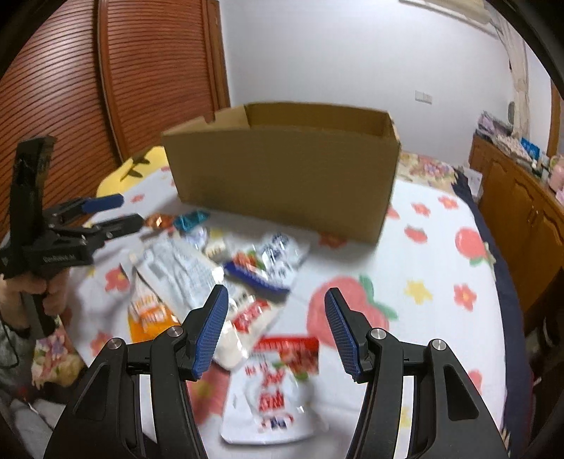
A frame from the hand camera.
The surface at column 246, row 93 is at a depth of 1910 mm.
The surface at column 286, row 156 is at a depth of 205 mm.
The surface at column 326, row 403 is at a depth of 115 mm.
